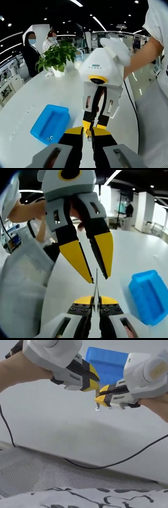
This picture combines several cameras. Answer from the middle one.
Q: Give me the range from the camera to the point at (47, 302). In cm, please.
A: Roughly 18.8 centimeters from the viewpoint.
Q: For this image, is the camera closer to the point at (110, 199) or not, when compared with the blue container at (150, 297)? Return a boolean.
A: False
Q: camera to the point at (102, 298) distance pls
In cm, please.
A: I'd estimate 8.8 centimeters.
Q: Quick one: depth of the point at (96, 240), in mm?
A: Its depth is about 87 millimeters.
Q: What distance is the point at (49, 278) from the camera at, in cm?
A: 27.3 centimeters or so.
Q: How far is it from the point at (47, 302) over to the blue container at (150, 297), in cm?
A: They're about 36.3 centimeters apart.
